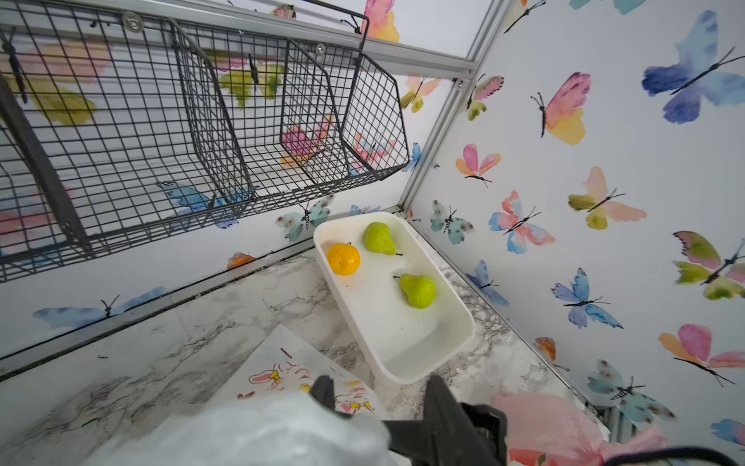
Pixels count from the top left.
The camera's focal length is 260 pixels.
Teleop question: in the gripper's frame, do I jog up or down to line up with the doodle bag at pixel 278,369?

In gripper coordinates, the vertical direction toward the doodle bag at pixel 278,369 is down.

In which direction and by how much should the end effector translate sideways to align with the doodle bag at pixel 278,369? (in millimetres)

Roughly 161mm left.

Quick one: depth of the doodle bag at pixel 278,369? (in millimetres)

The camera is 433mm from the doodle bag at pixel 278,369.

